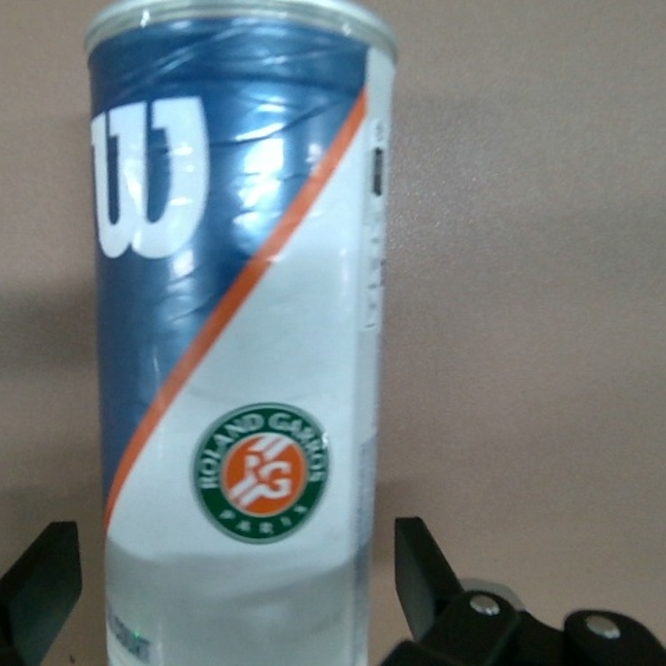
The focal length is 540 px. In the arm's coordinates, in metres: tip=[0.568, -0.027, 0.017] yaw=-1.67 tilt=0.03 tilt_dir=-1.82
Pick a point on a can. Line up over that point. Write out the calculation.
Can: pixel (240, 111)
Spot straight below the gripper: (238, 530)
Error right in the picture: about 0.004 m
Error up in the picture: about 0.107 m
Picture right, in the arm's axes = (cos(yaw), sin(yaw)) = (cos(-1.67), sin(-1.67)) = (-0.099, -0.995)
Picture up, in the arm's axes = (-sin(yaw), cos(yaw)) = (0.995, -0.099)
Move = error right * picture right + error up * picture up = 0.004 * (-0.099, -0.995) + 0.107 * (0.995, -0.099) = (0.106, -0.015) m
New position = tip + move = (0.568, -0.027) + (0.106, -0.015) = (0.674, -0.042) m
Length of the move = sqrt(0.106^2 + (-0.015)^2) = 0.107 m
Lined up already (within 0.02 m)? 0.107 >= 0.02, so no
